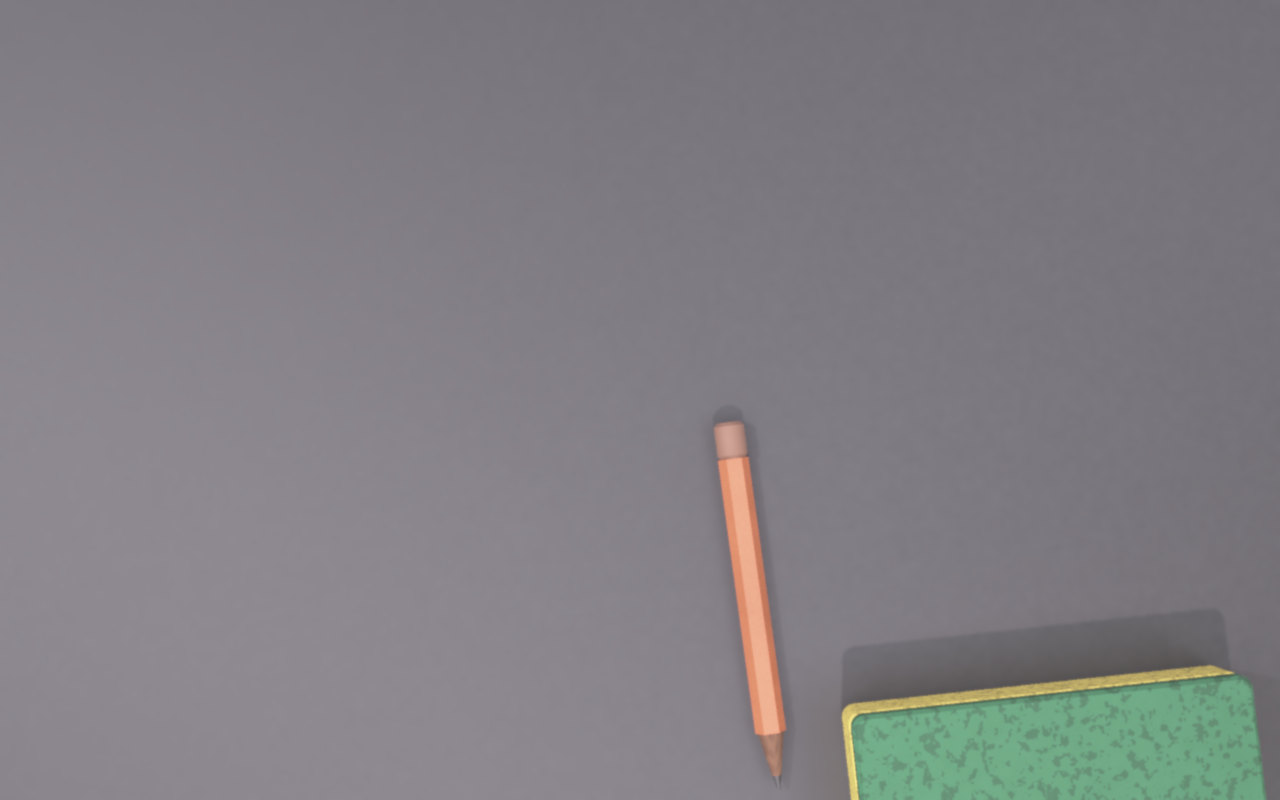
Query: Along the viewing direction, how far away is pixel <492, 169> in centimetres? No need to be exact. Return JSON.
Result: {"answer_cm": 44}
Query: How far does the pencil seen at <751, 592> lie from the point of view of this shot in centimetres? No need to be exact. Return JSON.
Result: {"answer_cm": 43}
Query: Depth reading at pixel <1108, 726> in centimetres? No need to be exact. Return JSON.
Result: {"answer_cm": 41}
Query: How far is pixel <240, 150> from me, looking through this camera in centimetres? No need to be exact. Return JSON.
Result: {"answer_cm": 44}
